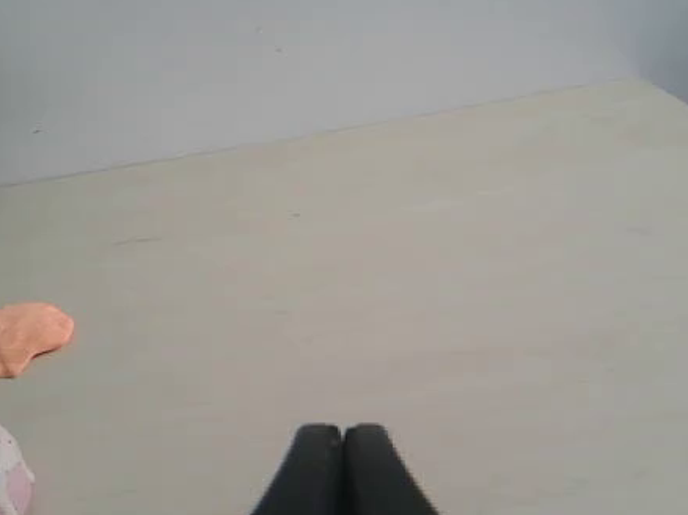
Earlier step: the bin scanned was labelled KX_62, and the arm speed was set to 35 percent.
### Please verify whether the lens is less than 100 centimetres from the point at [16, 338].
Yes

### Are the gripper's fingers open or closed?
Closed, or very nearly

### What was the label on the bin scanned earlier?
KX_62

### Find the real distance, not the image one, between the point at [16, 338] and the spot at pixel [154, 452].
Estimated: 13.9 centimetres.

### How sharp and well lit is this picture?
It is evenly lit but a little soft, with muted colours.

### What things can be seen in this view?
A dark two-fingered gripper, a pale wooden surface, a light wall, an orange item and part of a white and pink item.

